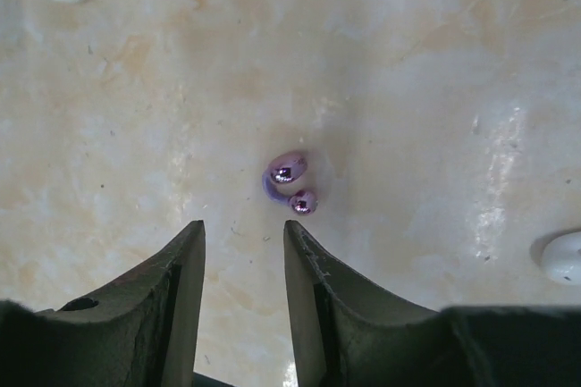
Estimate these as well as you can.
[request] How much distance separates the camera from the purple earbud at (287, 167), in inches? Roughly is fine.
[reply] 7 in
